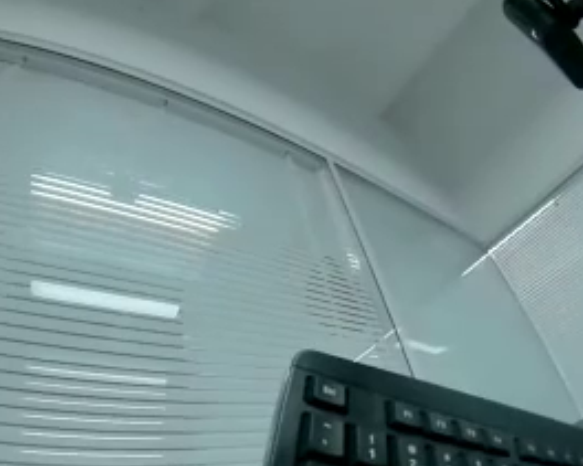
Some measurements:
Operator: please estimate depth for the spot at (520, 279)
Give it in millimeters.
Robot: Approx. 1574 mm
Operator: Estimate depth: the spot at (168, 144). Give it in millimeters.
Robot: Approx. 881 mm
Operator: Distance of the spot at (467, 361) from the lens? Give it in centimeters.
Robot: Approx. 84.2 cm
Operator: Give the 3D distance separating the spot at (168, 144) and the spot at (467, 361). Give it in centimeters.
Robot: Approx. 103.0 cm
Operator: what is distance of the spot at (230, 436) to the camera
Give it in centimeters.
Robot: Approx. 40.5 cm
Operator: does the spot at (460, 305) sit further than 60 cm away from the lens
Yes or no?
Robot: Yes
